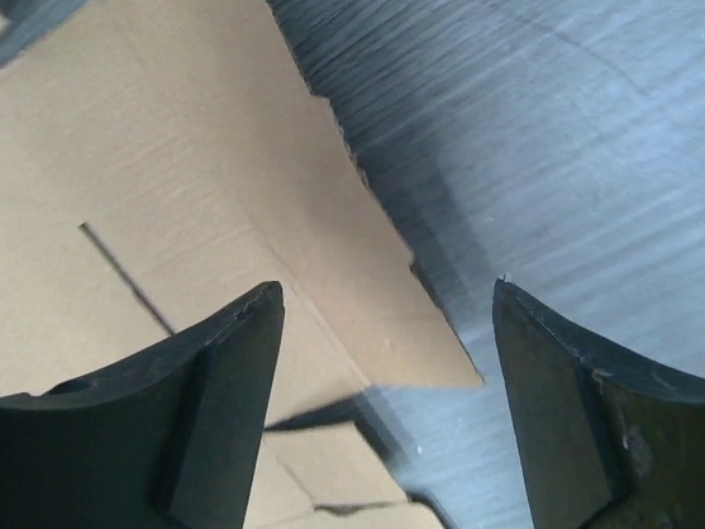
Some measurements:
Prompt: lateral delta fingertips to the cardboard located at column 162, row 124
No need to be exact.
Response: It comes to 8 centimetres left.

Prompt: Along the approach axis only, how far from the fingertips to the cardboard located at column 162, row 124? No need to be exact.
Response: 6 centimetres or so.

